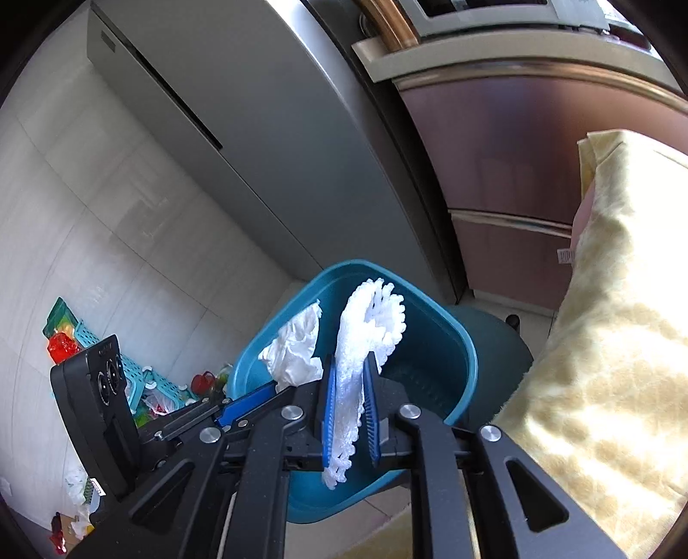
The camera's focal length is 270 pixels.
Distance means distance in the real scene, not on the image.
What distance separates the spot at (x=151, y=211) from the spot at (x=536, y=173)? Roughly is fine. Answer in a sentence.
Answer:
The direct distance between the spot at (x=151, y=211) and the spot at (x=536, y=173) works out to 130 cm.
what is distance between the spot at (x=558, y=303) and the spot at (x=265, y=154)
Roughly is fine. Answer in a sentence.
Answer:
The segment joining the spot at (x=558, y=303) and the spot at (x=265, y=154) has a length of 86 cm.
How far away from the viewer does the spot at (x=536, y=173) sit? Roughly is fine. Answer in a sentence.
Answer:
In this image, the depth of the spot at (x=536, y=173) is roughly 33 cm.
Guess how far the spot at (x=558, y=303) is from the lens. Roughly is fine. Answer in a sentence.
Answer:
Seen from the camera, the spot at (x=558, y=303) lies at a depth of 55 cm.
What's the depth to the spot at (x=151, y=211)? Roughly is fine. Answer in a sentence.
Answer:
Measured from the camera, the spot at (x=151, y=211) is 87 cm away.
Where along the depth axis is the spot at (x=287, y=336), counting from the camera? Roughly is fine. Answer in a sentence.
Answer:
By my estimate, the spot at (x=287, y=336) is 18 cm from the camera.
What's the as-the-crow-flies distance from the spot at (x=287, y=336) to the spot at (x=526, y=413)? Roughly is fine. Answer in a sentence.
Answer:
The segment joining the spot at (x=287, y=336) and the spot at (x=526, y=413) has a length of 15 cm.
